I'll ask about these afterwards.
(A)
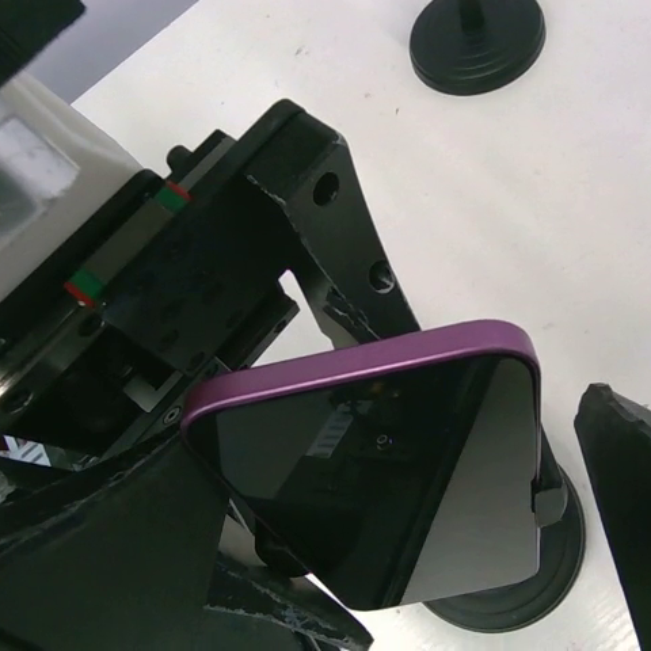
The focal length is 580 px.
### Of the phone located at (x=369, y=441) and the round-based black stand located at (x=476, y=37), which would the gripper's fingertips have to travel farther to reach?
round-based black stand

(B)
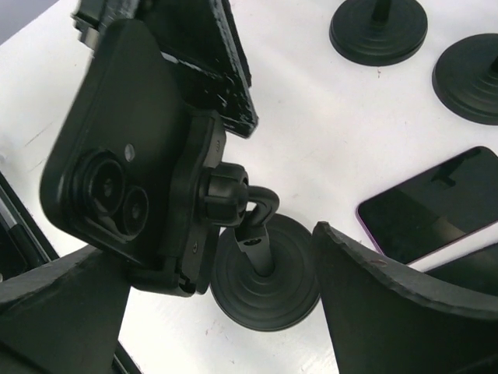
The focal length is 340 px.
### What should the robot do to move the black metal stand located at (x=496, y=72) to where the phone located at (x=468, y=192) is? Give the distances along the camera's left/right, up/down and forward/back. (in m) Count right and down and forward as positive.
(-0.053, +0.126, -0.032)

